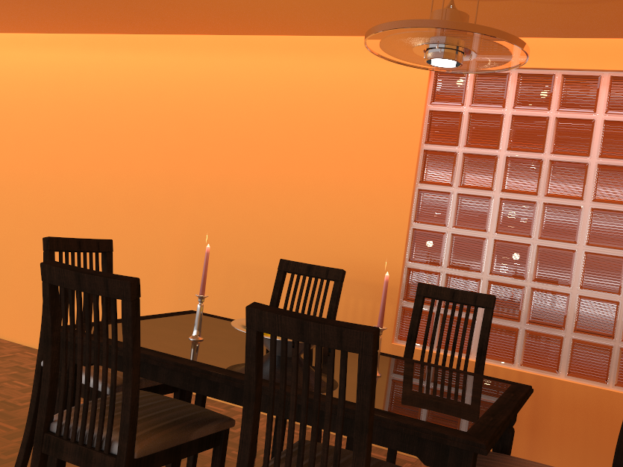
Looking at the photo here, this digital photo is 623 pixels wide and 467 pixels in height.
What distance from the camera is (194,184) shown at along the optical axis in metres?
3.44

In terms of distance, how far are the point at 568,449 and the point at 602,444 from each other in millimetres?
131

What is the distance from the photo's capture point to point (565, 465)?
261cm

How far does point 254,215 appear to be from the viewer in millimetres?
3276

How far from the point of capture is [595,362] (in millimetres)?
2586

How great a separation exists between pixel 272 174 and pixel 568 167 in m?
1.36

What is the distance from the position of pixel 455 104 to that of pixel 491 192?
1.37 feet

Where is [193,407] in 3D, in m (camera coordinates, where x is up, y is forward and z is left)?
(-0.49, 1.86, 0.33)

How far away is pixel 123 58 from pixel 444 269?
2129mm

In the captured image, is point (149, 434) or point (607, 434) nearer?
point (149, 434)

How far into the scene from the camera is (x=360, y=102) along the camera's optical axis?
3.05 meters

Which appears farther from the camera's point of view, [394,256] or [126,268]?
[126,268]

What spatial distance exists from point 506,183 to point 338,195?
0.77 meters

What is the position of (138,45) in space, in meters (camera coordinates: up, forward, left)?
(1.03, 3.64, 0.94)

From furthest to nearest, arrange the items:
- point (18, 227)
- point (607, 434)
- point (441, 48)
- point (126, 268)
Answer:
1. point (18, 227)
2. point (126, 268)
3. point (607, 434)
4. point (441, 48)

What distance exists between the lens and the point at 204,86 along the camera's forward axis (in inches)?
135

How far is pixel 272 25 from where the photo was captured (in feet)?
8.63

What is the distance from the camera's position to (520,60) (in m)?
1.73

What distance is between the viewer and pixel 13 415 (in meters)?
2.77

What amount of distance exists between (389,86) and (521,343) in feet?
4.14

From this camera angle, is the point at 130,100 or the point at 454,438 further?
the point at 130,100

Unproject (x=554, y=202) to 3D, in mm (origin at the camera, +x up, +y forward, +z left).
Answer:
(126, 2668, -989)

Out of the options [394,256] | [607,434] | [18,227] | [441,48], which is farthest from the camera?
[18,227]
